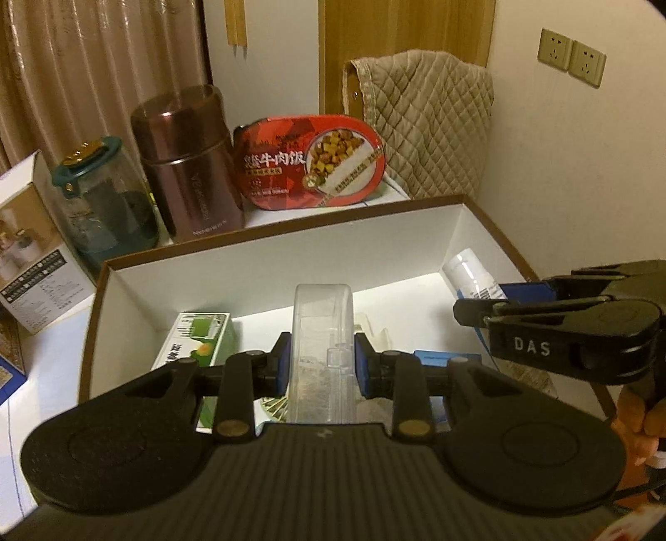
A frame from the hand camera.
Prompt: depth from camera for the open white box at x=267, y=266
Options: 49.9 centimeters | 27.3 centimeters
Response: 27.3 centimeters

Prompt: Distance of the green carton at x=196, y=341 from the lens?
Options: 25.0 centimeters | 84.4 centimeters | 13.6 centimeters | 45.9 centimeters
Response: 25.0 centimeters

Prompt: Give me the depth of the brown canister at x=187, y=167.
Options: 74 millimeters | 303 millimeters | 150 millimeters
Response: 303 millimeters

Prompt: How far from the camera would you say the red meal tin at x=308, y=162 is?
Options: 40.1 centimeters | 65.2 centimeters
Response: 40.1 centimeters

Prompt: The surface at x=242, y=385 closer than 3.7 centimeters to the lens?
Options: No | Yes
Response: No

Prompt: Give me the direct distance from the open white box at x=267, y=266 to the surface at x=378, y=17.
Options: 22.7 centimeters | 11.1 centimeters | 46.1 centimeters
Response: 46.1 centimeters

